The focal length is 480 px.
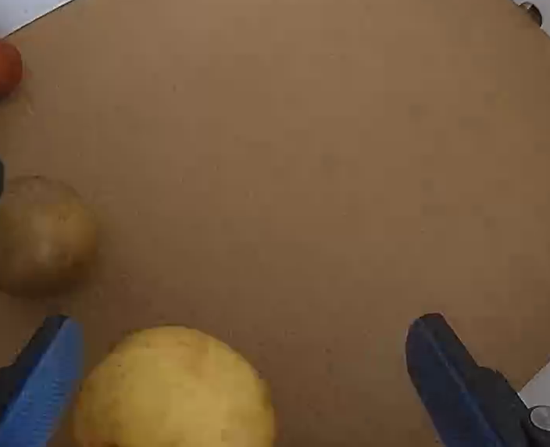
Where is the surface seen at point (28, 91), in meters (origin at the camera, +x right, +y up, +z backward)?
(-0.117, 0.062, -0.202)

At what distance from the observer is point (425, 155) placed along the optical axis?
8.04 inches

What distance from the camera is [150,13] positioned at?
21.8cm

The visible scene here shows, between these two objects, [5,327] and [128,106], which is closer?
[5,327]

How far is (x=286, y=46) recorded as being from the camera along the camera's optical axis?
217 mm

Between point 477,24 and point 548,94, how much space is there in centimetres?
5.4

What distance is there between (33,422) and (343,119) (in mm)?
170

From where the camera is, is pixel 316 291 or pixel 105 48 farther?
pixel 105 48

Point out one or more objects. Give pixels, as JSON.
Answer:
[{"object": "large yellow round fruit", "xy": [174, 423]}]

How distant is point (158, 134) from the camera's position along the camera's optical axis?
0.200 metres

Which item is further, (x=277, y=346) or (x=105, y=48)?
(x=105, y=48)

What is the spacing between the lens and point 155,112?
203 mm

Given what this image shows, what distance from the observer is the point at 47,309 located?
17.4 centimetres

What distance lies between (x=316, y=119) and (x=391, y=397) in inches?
4.70

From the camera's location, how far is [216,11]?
221mm

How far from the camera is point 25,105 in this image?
19.9cm

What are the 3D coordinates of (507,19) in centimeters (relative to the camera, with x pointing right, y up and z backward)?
(13.5, 11.3, -23.4)

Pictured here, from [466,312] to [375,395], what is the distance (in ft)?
0.165
